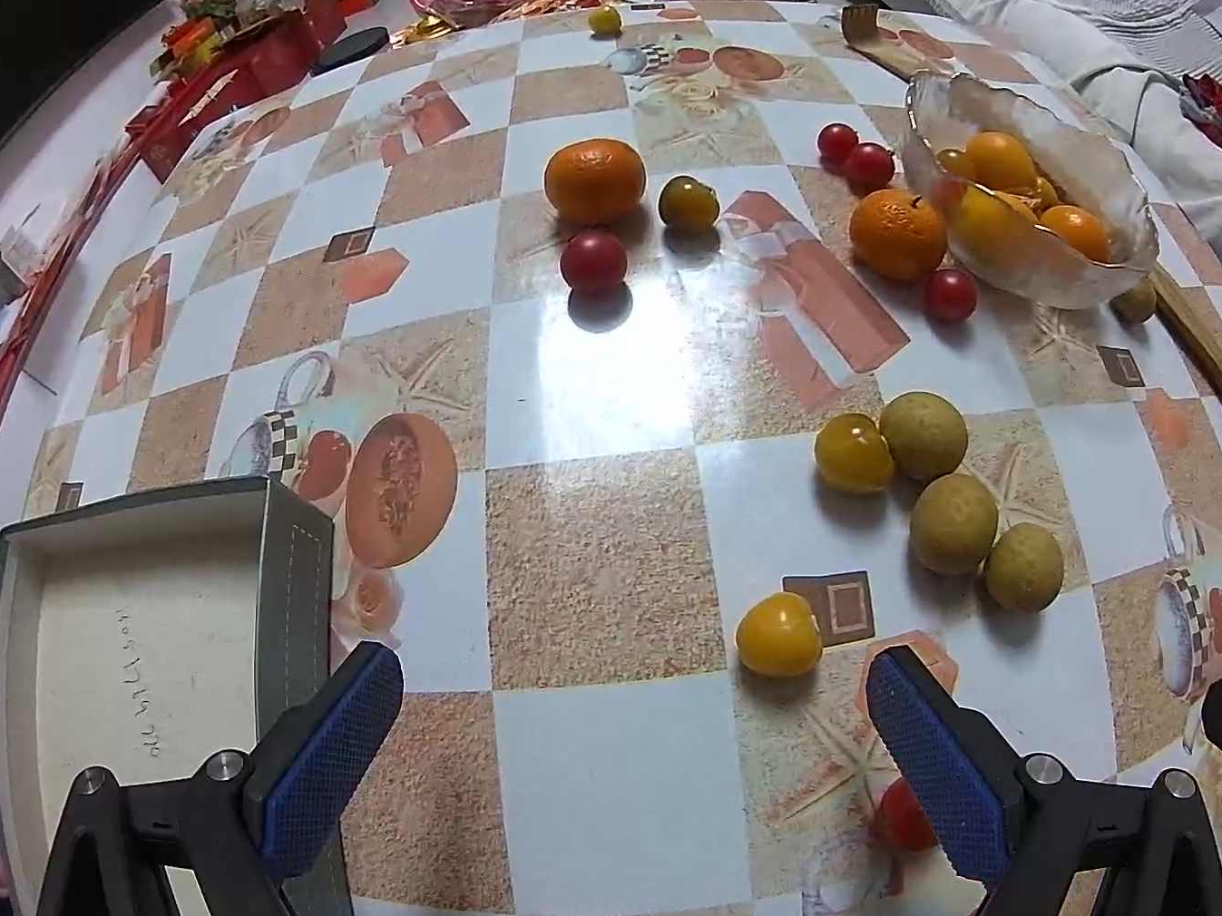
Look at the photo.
the yellow tomato at column 777, row 634_width:
2.1 cm
direct distance the yellow tomato at column 777, row 634–the mandarin at column 593, row 180:
16.4 cm
the yellow tomato at column 777, row 634 vs the greenish tomato at column 687, row 201 farther:
The greenish tomato
camera range to the mandarin:
18.2 cm
the greenish tomato at column 687, row 201 to the red cherry tomato at column 593, row 263 straight line:
4.5 cm
